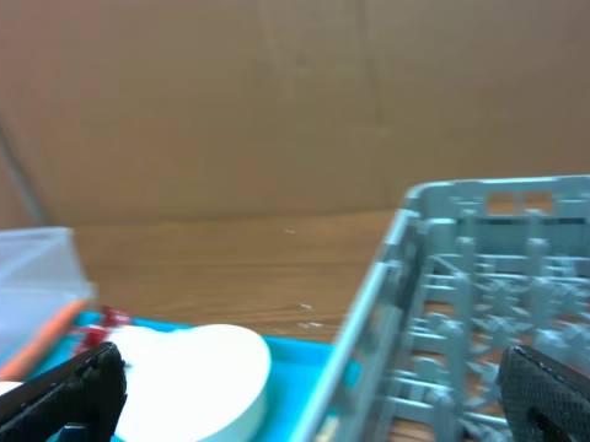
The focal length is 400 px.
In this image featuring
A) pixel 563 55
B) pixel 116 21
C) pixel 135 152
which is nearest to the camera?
pixel 563 55

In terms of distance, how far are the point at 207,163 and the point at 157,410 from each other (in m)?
0.507

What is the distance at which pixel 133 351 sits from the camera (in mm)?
382

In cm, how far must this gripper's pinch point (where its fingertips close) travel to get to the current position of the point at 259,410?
23.1

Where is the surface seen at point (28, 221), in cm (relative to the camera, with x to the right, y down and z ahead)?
(-66.6, 0.2, 102.1)

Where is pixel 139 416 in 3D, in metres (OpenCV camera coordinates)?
(-0.111, 0.140, 0.288)

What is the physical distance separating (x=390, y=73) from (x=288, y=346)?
0.394m

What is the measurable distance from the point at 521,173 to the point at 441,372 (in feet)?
1.218

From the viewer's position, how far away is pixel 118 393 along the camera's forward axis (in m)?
0.095

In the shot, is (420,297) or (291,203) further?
(291,203)

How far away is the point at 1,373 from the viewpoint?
417mm

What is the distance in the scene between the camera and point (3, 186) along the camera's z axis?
971 millimetres

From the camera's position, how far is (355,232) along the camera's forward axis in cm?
58.8

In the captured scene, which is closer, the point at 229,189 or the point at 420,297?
the point at 420,297

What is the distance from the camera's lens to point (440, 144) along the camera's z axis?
1.851ft

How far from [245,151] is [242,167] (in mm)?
31

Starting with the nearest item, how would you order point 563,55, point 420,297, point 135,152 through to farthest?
point 420,297 < point 563,55 < point 135,152

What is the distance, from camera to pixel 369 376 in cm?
25.1

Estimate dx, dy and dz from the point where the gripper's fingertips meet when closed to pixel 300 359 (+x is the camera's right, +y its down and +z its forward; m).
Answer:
(0.002, 0.092, 0.269)

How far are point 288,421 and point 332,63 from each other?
1.536 feet

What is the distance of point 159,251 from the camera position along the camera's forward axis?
0.695 metres

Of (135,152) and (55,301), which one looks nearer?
(55,301)

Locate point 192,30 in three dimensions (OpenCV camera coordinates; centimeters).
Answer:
(-16.0, -30.0, 62.7)

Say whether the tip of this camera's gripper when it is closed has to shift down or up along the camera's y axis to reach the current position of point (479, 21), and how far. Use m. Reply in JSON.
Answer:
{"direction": "up", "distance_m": 0.283}

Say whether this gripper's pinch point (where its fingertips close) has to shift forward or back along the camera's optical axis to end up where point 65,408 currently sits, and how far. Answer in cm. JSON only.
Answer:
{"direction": "back", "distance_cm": 2.0}

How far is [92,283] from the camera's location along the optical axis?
0.633 metres

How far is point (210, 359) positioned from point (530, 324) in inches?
10.42
